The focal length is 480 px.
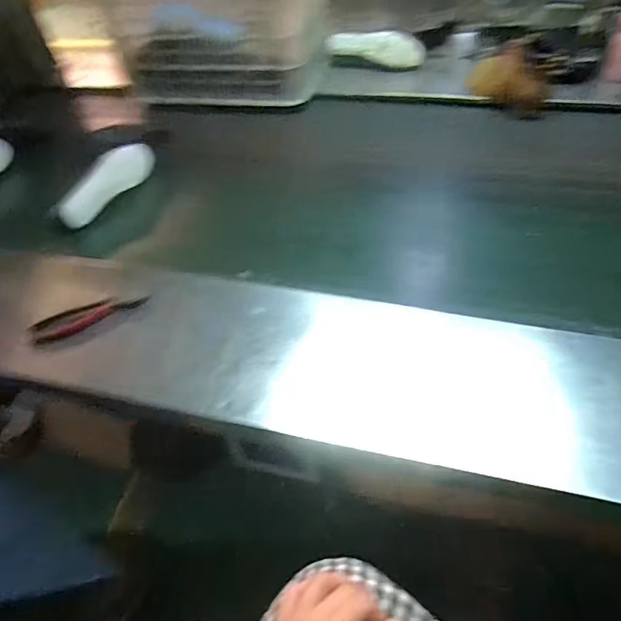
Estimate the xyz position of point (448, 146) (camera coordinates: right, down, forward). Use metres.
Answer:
(0.393, -0.467, 1.354)

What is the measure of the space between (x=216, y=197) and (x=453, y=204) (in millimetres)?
720

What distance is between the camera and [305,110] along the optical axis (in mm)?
1400

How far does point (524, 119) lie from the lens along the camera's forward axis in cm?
121.1

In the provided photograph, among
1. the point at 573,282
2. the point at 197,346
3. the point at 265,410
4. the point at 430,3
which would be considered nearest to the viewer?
the point at 265,410

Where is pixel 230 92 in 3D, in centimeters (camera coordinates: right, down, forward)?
(-22.2, -60.7, 132.4)

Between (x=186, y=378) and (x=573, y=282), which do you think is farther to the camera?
(x=573, y=282)

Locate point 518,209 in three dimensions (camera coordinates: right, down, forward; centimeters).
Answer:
(56.1, -27.3, 128.7)

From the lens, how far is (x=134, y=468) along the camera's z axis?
4.136 feet

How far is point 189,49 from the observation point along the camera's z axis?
4.156 feet

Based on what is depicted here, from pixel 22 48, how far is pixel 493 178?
1462mm

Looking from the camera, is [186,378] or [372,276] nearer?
[186,378]

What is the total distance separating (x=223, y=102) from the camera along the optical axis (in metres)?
1.342

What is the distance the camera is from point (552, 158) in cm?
119.2

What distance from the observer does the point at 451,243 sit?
56.13 inches

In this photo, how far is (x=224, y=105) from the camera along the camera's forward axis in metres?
1.358

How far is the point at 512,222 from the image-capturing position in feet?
4.272

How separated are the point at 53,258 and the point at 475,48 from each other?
1351 millimetres

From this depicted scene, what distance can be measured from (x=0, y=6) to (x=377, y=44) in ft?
3.566

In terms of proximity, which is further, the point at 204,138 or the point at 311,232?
the point at 311,232

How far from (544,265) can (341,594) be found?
1103 mm

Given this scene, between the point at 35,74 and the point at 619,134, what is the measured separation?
167.0 cm

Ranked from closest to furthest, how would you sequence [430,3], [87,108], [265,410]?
[265,410] < [430,3] < [87,108]
